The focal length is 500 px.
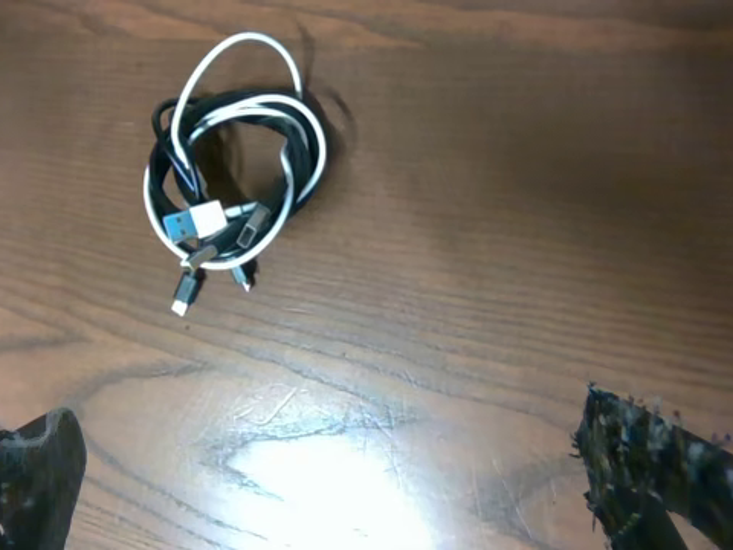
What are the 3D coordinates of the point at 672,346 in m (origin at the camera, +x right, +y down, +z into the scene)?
(0.130, 0.030, 0.225)

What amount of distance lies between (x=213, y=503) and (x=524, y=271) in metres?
0.196

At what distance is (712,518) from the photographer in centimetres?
6.9

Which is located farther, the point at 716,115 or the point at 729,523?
the point at 716,115

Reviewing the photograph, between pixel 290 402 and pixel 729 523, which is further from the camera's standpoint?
pixel 290 402

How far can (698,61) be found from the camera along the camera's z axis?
0.230 m

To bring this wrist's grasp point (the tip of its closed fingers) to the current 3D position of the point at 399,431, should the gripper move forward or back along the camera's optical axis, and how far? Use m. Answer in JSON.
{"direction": "forward", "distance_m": 0.146}

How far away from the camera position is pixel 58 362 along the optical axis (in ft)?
0.894

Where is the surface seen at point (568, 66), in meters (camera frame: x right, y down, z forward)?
(0.093, -0.097, 0.239)

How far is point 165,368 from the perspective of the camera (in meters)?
0.262

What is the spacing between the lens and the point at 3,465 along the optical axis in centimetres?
6.8

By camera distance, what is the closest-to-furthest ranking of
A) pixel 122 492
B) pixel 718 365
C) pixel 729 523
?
pixel 729 523, pixel 718 365, pixel 122 492

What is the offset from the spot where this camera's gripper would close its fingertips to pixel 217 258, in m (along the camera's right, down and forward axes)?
(-0.057, -0.042, 0.123)

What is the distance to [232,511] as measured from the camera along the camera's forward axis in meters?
0.251

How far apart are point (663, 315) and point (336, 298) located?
0.145 meters

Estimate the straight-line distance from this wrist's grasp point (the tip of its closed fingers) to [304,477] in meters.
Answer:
0.167

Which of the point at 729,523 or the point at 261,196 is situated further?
the point at 261,196

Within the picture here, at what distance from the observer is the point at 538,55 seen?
0.790 feet

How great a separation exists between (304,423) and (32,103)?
256mm

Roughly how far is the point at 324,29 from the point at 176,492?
259mm

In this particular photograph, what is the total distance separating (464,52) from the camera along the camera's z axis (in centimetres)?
24.6

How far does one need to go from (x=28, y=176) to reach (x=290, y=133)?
0.180 metres

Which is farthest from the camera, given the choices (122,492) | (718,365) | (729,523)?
(122,492)

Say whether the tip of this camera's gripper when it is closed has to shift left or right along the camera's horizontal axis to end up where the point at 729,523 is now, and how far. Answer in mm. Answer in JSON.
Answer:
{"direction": "right", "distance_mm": 55}

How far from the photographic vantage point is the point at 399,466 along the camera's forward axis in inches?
9.44

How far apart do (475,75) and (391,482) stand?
20.0 centimetres

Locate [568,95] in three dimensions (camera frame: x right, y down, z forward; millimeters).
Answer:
(93, -83, 238)
